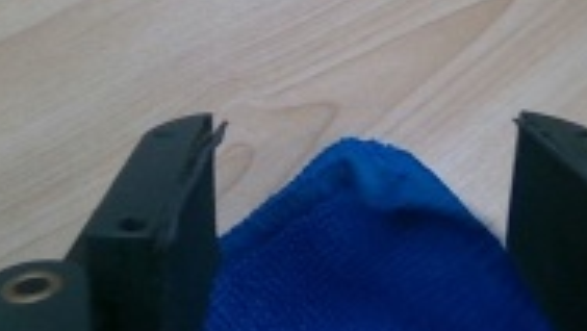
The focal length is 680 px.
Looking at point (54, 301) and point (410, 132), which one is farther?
point (410, 132)

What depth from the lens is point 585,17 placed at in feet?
0.658

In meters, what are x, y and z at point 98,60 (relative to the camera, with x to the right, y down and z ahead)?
(-0.050, -0.027, 0.171)

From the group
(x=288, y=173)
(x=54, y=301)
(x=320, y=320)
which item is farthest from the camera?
(x=288, y=173)

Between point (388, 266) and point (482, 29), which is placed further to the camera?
point (482, 29)

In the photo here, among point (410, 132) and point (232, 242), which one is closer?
point (232, 242)

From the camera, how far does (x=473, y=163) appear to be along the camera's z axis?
17.0 cm

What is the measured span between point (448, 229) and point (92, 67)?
0.095 m

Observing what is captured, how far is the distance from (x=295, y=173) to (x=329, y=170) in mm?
10

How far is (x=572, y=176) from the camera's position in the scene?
0.283 ft

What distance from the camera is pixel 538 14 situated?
199 mm

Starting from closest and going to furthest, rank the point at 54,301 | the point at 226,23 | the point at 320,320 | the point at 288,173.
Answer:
the point at 54,301 < the point at 320,320 < the point at 288,173 < the point at 226,23

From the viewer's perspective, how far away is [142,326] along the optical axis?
7.4 centimetres

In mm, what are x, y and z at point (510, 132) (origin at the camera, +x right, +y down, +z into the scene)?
(57, -9, 176)

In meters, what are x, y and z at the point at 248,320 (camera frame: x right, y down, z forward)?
(-0.009, 0.031, 0.138)

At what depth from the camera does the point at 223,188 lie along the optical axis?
15.8 cm

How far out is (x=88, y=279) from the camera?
0.072 m

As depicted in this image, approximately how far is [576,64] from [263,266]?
111mm

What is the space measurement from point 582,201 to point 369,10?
0.119 m

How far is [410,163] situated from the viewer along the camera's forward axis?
0.160 meters

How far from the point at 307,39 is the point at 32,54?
2.81 inches

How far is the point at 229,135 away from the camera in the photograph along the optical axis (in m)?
0.165

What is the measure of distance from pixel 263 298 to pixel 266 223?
0.054ft
